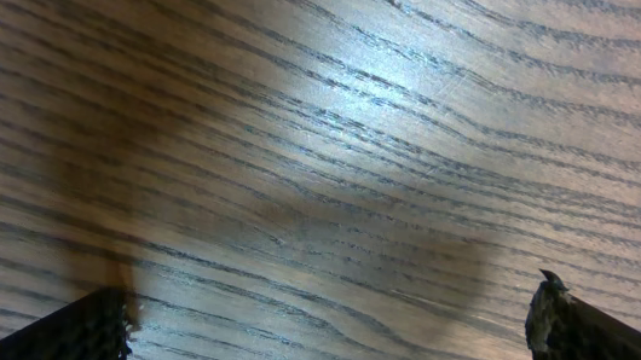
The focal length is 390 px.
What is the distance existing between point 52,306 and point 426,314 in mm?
98

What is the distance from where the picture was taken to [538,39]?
9.5 cm

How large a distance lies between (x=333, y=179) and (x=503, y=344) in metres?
0.078

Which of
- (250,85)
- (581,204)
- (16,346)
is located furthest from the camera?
(581,204)

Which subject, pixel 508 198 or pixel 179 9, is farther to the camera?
pixel 508 198

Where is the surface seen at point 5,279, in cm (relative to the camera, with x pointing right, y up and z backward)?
(-7.5, -2.4, -9.1)

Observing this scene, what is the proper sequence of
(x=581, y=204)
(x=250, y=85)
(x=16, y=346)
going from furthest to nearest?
(x=581, y=204) > (x=250, y=85) > (x=16, y=346)

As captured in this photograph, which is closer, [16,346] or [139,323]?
[16,346]

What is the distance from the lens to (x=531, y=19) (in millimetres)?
93

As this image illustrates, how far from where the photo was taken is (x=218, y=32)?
8.3 centimetres

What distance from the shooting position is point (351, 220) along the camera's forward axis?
0.333ft

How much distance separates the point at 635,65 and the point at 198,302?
0.421ft

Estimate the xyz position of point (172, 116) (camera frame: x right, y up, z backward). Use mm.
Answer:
(-33, 14, -87)

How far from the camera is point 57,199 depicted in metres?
0.088

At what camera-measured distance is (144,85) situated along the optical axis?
0.084 meters

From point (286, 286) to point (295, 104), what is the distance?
0.048 metres

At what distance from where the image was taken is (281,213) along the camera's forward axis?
3.85 inches

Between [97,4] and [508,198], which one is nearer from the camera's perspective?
[97,4]

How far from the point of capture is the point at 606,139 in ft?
0.349

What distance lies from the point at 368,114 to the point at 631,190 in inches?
3.22

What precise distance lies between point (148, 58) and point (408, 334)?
100 millimetres

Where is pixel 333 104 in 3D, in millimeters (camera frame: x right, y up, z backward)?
(3, 18, -92)

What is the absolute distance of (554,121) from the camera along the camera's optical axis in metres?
0.102
